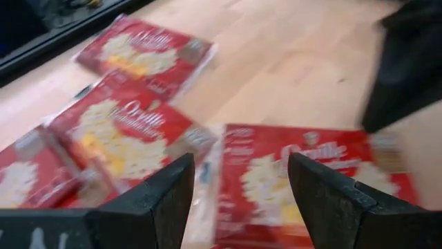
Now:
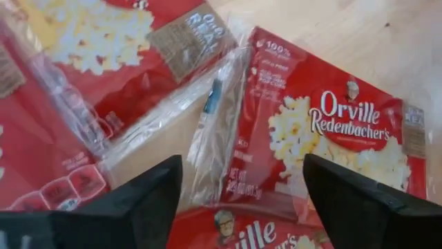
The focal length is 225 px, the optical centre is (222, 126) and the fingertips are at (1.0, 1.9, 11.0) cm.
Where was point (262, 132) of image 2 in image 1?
[237, 185]
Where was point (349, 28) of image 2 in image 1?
[306, 95]
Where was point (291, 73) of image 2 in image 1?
[256, 143]
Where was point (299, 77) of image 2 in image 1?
[262, 143]
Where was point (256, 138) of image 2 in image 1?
[234, 191]
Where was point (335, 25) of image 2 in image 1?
[293, 98]
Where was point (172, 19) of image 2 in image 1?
[176, 137]
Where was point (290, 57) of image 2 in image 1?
[253, 133]
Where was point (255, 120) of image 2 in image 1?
[232, 179]
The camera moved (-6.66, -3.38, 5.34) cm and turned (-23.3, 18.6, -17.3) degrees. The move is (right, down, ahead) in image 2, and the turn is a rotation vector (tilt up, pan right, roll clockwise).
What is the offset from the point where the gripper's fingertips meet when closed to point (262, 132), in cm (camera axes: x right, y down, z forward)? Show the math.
Same point in image 1: (237, 185)
Lens distortion: small
Without the rotation = (237, 185) rotated by (23.3, -18.6, 17.3) degrees = (159, 83)
Parallax in x = 159 - 262 = -103 px
Pixels from centre = 159 - 222 = -63 px
Depth = (focal length × move right - pixels from centre × move ahead) / parallax = (225 × (-6.66) - (-63) × 5.34) / (-103) = (-1498.5 - (-336.42)) / (-103) = -1162.08 / (-103) = 11.3 cm
Right of the camera = (x - centre x) × depth / focal length = (262 - 222) × 11.3 / 225 = 2.0 cm
Down from the camera = (y - centre y) × depth / focal length = (132 - 126) × 11.3 / 225 = 0.3 cm
From the fingertips = (right, down, depth) - fingertips = (2.0, 0.3, 11.3) - (1.0, 1.9, 11.0) = (1.0, -1.6, 0.3) cm
Would the fingertips close on that exact spot? maybe
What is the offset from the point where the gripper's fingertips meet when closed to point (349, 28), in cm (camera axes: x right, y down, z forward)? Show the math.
Same point in image 1: (306, 95)
Lens distortion: small
Without the rotation = (306, 95) rotated by (23.3, -18.6, 17.3) degrees = (255, 16)
Parallax in x = 255 - 349 = -94 px
Pixels from centre = 255 - 222 = 33 px
Depth = (focal length × move right - pixels from centre × move ahead) / parallax = (225 × (-6.66) - 33 × 5.34) / (-94) = (-1498.5 - 176.22) / (-94) = -1674.72 / (-94) = 17.8 cm
Right of the camera ≈ 10.1 cm
Down from the camera ≈ -8.0 cm
From the fingertips = (right, down, depth) - fingertips = (10.1, -8.0, 17.8) - (1.0, 1.9, 11.0) = (9.1, -9.9, 6.8) cm
Would the fingertips close on that exact spot? no
